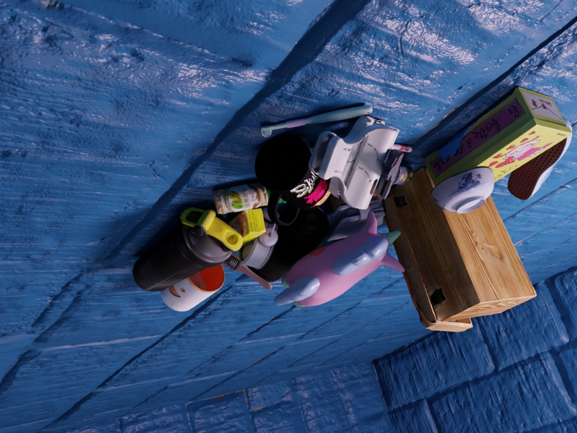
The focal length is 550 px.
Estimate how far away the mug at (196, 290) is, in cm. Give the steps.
Edges: (164, 303), (224, 273)
Physical size across the line of sight ~ 12.9 cm
Size in the image = sqrt((224 - 164)**2 + (303 - 273)**2) = 67 px
Depth = focal length * physical size / size in the image = 550 * 12.9 / 67 = 105.9 cm
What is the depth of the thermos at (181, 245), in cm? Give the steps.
Edges: (140, 288), (215, 213)
Physical size across the line of sight ~ 17.6 cm
Size in the image = sqrt((215 - 140)**2 + (288 - 213)**2) = 106 px
Depth = focal length * physical size / size in the image = 550 * 17.6 / 106 = 91.3 cm
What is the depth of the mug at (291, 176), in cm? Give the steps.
Edges: (270, 138), (309, 209)
Physical size across the line of sight ~ 11.6 cm
Size in the image = sqrt((309 - 270)**2 + (209 - 138)**2) = 81 px
Depth = focal length * physical size / size in the image = 550 * 11.6 / 81 = 78.8 cm
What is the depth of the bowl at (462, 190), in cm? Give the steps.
Edges: (433, 199), (493, 171)
Physical size across the line of sight ~ 11.3 cm
Size in the image = sqrt((493 - 433)**2 + (199 - 171)**2) = 66 px
Depth = focal length * physical size / size in the image = 550 * 11.3 / 66 = 94.2 cm
